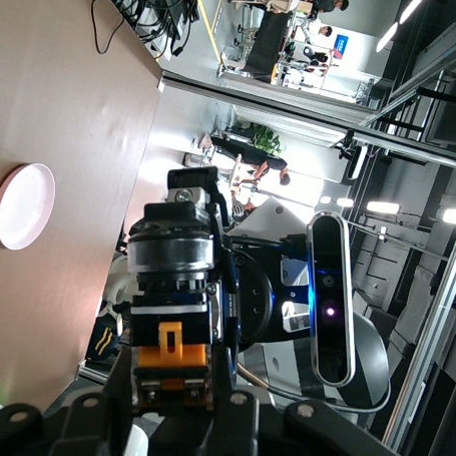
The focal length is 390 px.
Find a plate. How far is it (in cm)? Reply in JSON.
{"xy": [23, 203], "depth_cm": 80.2}
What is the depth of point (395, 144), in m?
1.280
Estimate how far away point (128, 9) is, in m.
1.013
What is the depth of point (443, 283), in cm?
125.4
